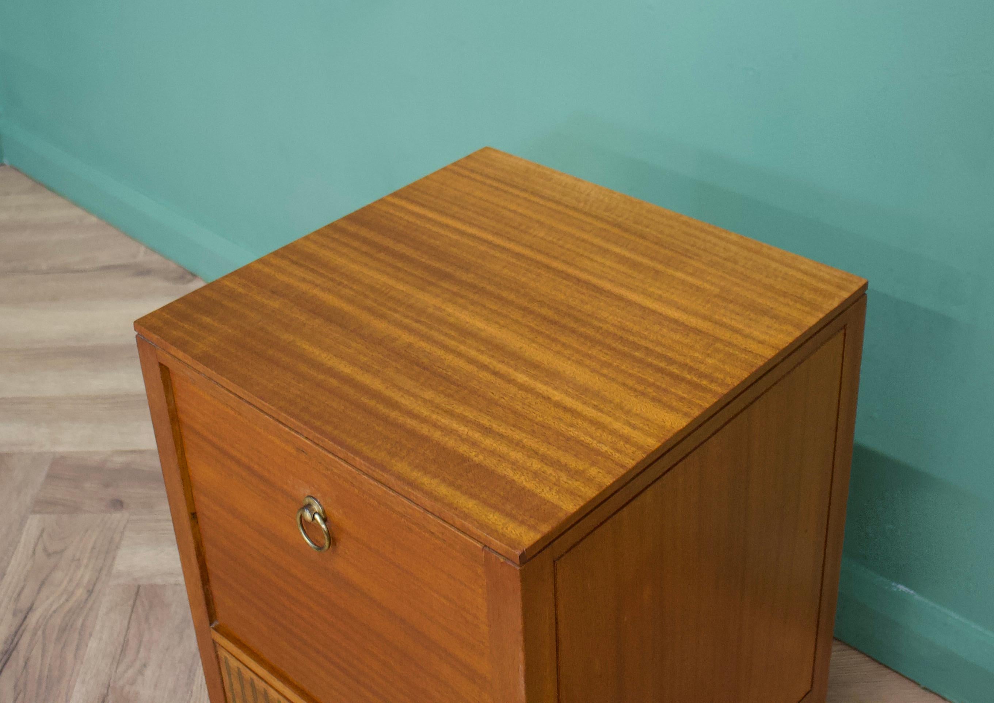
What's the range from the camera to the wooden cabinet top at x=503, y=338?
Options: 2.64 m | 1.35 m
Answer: 1.35 m
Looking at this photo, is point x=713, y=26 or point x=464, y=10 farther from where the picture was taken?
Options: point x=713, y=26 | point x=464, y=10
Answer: point x=464, y=10
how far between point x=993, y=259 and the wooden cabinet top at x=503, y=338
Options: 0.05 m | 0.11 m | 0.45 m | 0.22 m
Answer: 0.45 m
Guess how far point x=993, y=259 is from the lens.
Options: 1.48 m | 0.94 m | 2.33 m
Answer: 1.48 m
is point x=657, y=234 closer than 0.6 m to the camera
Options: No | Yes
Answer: No
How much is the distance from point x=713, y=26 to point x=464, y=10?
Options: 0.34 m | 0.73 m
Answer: 0.34 m
